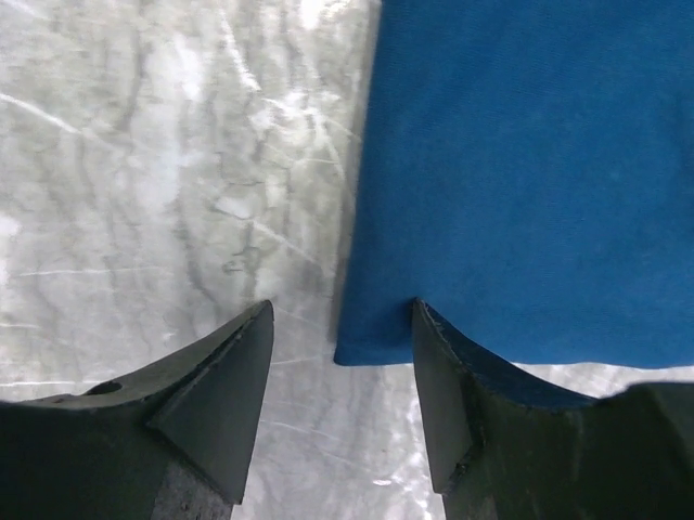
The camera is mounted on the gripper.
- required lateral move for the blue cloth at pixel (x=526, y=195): Right.
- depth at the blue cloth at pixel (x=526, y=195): 6 in.
